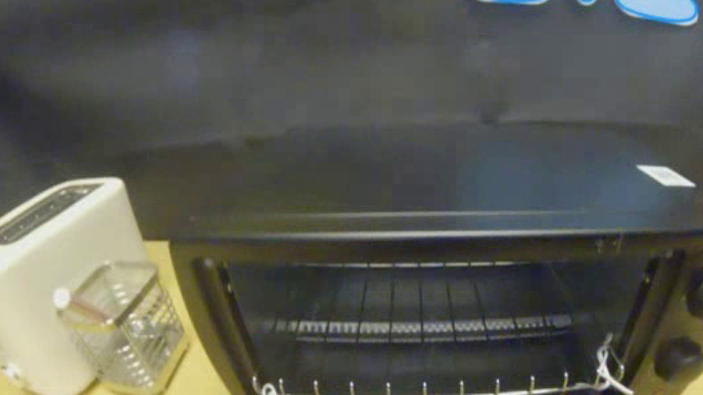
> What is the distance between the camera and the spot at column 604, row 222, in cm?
18.1
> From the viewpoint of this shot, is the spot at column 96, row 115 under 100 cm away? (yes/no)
Yes.
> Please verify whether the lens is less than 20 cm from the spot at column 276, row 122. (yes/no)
No.
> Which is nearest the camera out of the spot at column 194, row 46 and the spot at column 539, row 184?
spot at column 539, row 184
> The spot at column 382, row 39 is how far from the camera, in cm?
49.0
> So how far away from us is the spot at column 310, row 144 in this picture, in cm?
36.1
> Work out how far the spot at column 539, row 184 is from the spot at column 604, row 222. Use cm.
5.9
